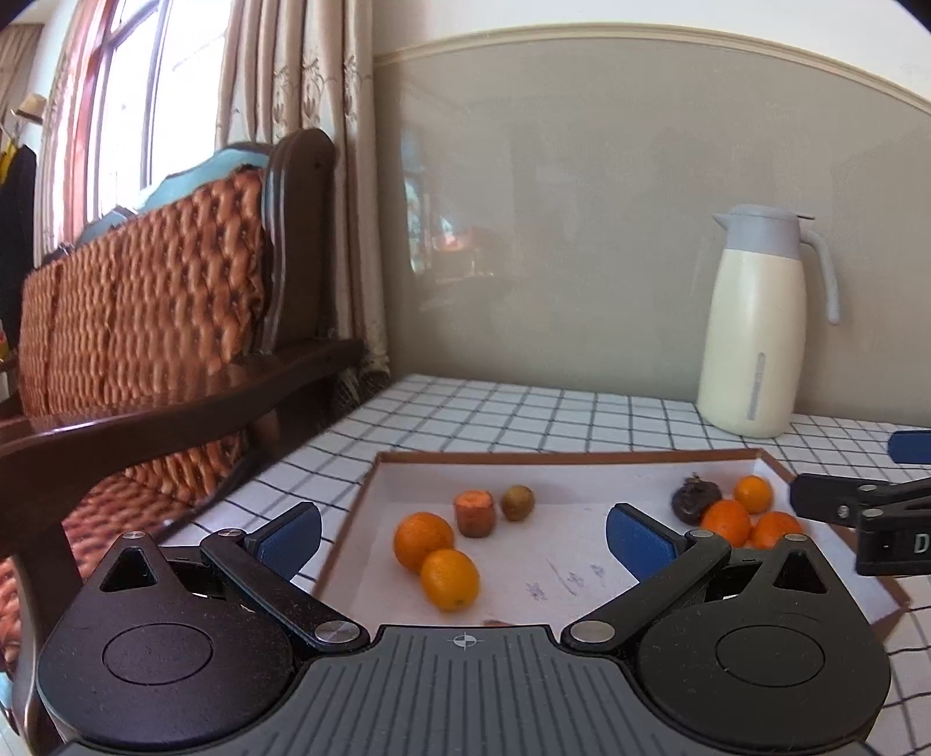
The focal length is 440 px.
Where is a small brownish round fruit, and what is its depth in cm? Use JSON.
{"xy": [518, 499], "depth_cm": 31.0}
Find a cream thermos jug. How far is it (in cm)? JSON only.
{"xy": [754, 342], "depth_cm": 40.3}
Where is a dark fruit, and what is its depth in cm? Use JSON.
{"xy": [696, 494], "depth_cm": 29.1}
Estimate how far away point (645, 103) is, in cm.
46.9
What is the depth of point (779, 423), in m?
0.423
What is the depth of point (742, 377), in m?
0.420
